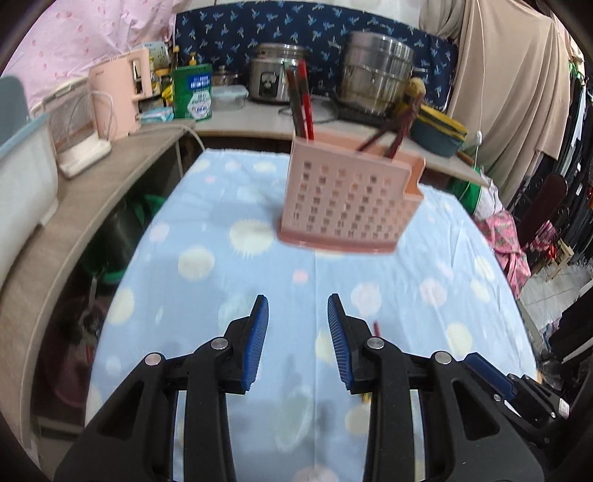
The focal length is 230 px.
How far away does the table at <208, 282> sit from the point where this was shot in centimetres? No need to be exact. 25 centimeters, roughly.
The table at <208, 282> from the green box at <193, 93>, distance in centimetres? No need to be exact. They're about 57 centimeters apart.
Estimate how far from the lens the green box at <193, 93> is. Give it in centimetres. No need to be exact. I'd estimate 50 centimeters.
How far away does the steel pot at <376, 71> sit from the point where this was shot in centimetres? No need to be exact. Depth: 58 centimeters.
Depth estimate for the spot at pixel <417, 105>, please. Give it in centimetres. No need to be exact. The depth is 23 centimeters.
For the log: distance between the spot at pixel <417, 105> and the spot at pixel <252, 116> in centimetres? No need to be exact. That's roughly 56 centimeters.
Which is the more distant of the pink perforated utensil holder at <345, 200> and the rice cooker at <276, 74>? The rice cooker.
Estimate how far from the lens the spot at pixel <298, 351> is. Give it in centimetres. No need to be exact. About 21 centimeters.
